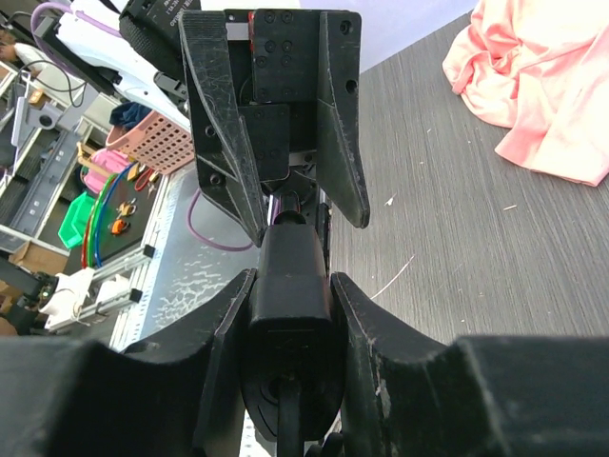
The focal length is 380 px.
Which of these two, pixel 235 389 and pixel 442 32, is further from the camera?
pixel 442 32

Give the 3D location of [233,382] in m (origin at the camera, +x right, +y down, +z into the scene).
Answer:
(-0.018, 0.040, 0.099)

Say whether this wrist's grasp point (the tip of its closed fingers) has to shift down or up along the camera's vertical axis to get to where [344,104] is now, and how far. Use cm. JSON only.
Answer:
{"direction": "up", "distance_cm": 8.9}

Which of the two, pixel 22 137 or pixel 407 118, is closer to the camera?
pixel 407 118

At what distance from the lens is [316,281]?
11.0 centimetres

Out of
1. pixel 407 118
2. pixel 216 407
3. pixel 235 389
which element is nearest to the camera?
pixel 216 407

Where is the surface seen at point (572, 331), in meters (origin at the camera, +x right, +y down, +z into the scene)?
(0.243, 0.088, 0.329)

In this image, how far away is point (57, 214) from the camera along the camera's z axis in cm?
352.0

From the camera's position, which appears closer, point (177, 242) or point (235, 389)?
point (235, 389)

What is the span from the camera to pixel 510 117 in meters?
0.453

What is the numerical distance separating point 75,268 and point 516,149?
1.324 metres

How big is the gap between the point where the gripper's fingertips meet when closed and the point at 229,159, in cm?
7.6

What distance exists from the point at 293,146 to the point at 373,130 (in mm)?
413

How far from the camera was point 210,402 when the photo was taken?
2.94 inches

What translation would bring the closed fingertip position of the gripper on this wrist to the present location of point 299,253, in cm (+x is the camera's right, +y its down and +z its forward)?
(0.2, -1.1, -2.3)

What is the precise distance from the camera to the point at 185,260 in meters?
0.805

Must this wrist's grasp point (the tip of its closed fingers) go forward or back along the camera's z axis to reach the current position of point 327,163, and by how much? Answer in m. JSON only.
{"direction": "forward", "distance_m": 0.077}

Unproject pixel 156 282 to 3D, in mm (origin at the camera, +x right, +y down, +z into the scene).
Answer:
(-322, 112, 840)

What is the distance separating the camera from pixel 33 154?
3573 millimetres

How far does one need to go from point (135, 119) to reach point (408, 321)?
0.879m

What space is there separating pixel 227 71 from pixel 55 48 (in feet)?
1.245

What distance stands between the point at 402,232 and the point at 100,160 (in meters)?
3.389

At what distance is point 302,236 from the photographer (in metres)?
0.137

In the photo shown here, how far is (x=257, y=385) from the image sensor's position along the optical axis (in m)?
0.099

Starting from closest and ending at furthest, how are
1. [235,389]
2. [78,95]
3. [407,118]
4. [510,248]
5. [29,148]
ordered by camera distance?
1. [235,389]
2. [510,248]
3. [407,118]
4. [78,95]
5. [29,148]

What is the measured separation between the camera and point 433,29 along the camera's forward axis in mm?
685
